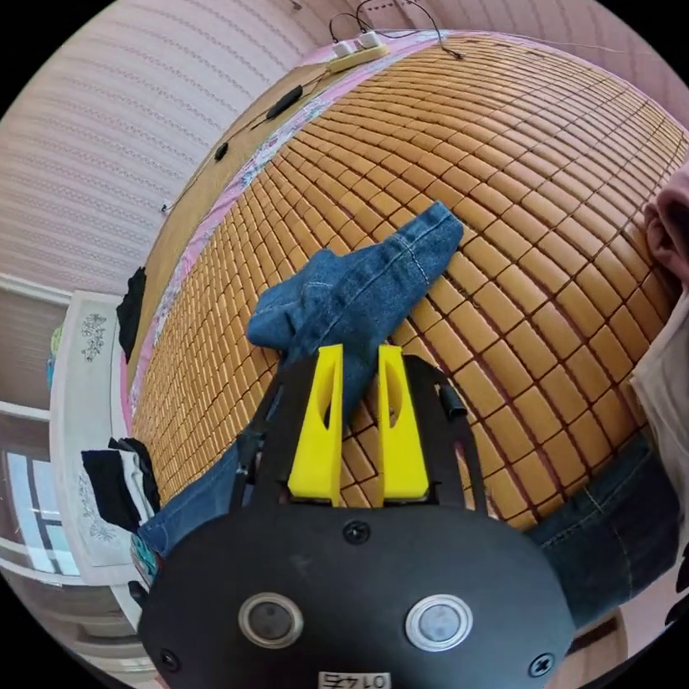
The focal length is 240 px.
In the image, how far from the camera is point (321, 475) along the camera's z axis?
0.204 ft

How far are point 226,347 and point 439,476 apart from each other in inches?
12.57

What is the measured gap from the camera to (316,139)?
0.294 m

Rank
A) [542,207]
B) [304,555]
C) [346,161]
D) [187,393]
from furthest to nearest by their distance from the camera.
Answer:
[187,393]
[346,161]
[542,207]
[304,555]

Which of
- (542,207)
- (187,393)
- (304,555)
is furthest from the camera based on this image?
(187,393)

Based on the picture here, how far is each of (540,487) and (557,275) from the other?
0.136m

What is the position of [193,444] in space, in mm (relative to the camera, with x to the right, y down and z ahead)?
(-272, 175, 351)

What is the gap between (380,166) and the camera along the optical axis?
0.683ft

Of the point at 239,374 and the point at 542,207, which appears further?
the point at 239,374

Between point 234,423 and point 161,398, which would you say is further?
point 161,398

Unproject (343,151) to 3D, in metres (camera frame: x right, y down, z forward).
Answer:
(-0.005, -0.249, 0.247)

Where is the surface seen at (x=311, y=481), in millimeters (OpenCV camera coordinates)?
(-10, 39, 60)

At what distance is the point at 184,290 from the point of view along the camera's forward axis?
0.479 m

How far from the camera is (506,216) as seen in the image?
0.438 feet

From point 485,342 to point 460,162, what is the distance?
164 mm

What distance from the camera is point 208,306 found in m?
0.371

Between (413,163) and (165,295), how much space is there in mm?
753

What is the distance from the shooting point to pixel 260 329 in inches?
8.68

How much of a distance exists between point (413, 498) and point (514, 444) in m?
0.105

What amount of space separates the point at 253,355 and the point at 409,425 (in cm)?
23.5

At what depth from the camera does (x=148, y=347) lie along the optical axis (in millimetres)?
653

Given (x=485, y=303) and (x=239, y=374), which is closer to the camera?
(x=485, y=303)

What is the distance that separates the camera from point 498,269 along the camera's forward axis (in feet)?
0.441
